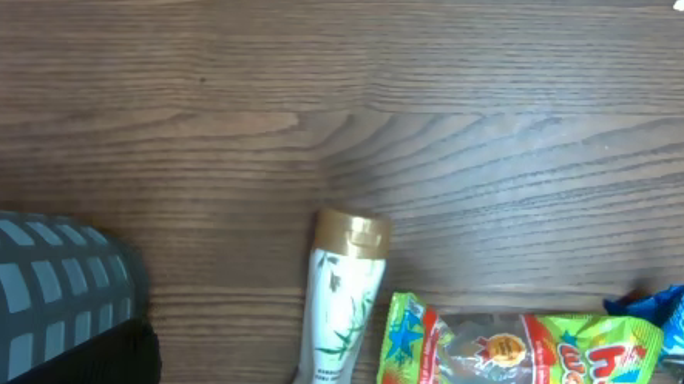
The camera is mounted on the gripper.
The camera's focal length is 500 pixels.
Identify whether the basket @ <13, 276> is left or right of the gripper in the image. Left
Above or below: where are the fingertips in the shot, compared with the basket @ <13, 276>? Below
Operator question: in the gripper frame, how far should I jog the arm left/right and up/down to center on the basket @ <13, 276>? Left 171 mm / down 61 mm
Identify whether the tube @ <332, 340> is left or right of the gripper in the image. Left
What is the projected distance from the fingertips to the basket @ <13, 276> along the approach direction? 98 mm
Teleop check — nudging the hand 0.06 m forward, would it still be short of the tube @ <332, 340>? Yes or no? Yes
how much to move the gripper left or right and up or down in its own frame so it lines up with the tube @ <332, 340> Left 49 mm / down 146 mm
